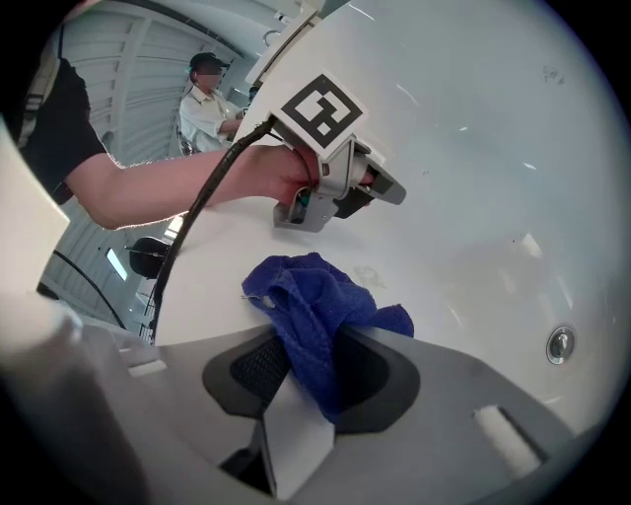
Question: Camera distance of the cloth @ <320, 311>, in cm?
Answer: The camera is separated from the cloth @ <320, 311> by 9.3 centimeters.

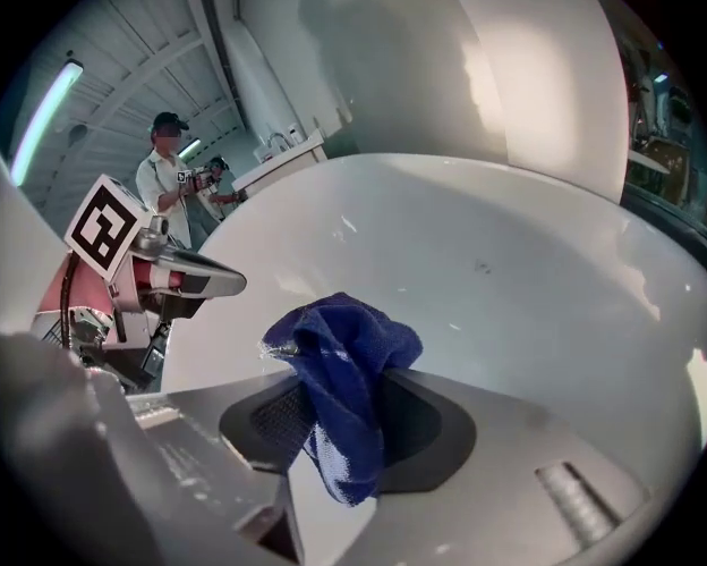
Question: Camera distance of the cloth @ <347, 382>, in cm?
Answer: The camera is separated from the cloth @ <347, 382> by 8.3 centimeters.

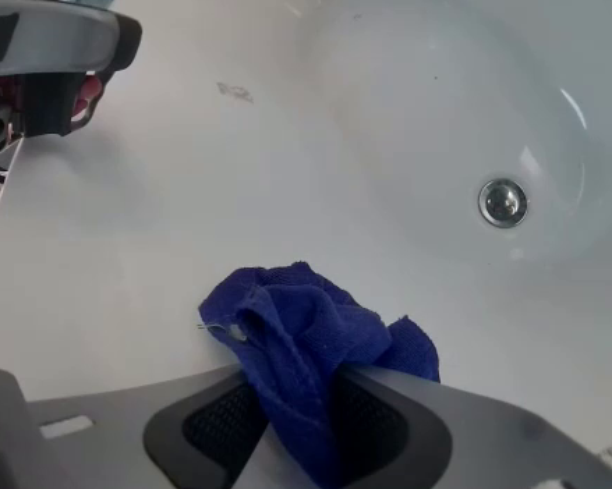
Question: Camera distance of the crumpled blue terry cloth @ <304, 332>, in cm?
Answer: The camera is separated from the crumpled blue terry cloth @ <304, 332> by 9.5 centimeters.

